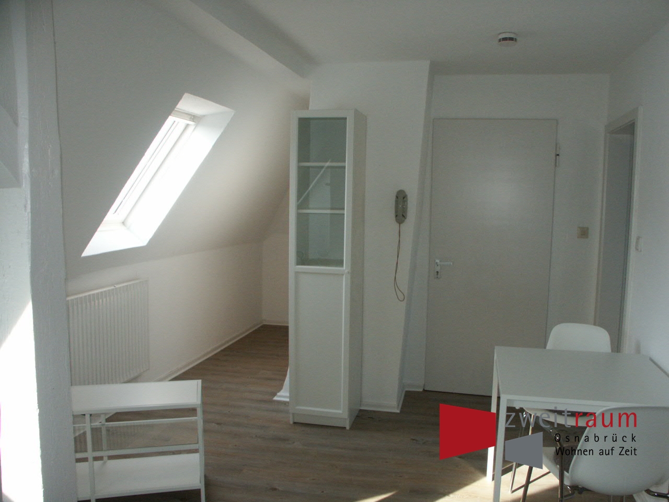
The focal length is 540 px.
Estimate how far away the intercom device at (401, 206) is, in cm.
359.0
